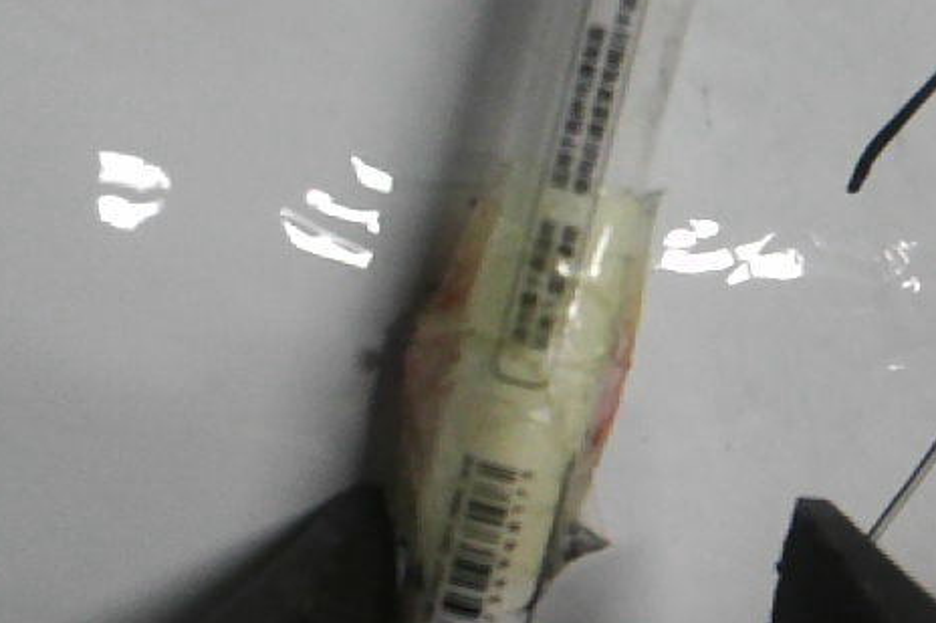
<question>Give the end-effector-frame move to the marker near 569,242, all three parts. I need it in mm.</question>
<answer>1 to the left / 39 up / 2 forward</answer>
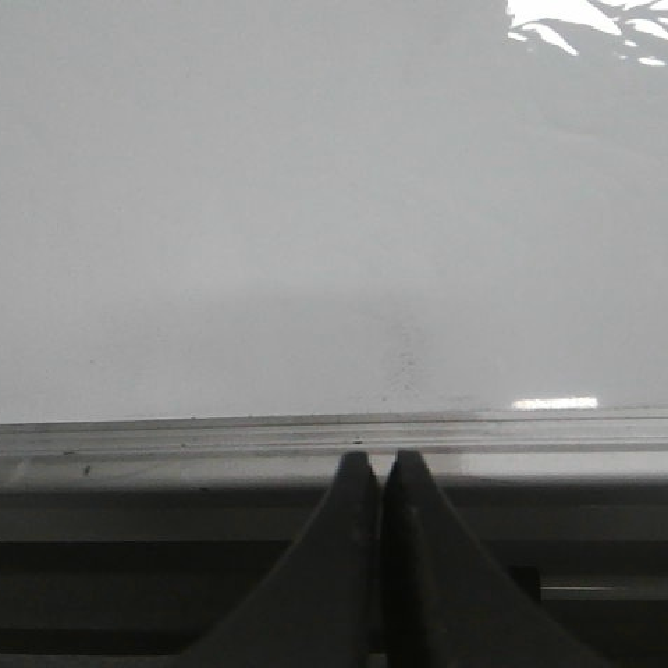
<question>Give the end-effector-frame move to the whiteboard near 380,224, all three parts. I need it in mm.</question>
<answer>2 to the right / 23 up / 104 forward</answer>
